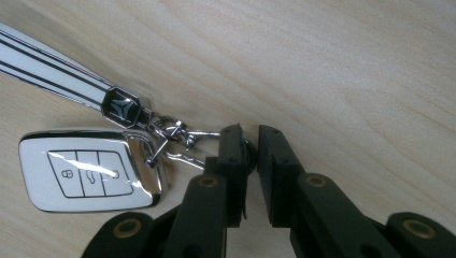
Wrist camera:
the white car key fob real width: 3.7 cm
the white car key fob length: 6.1 cm
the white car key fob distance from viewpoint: 10.2 cm
